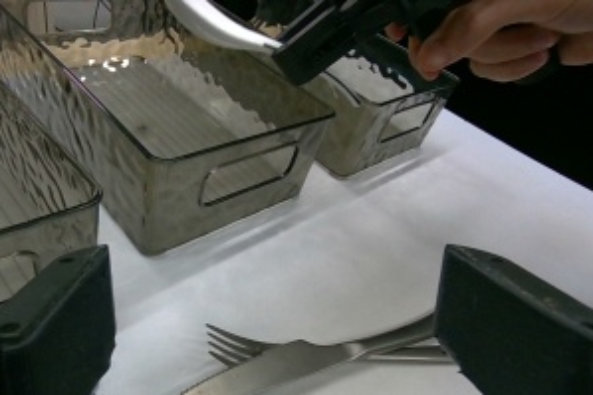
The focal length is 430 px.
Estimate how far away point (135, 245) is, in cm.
27.7
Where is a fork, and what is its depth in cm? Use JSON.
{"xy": [235, 350], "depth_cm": 23.4}
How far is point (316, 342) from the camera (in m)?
0.258
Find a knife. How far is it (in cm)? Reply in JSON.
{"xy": [296, 360], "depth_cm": 22.8}
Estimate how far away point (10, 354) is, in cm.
6.1
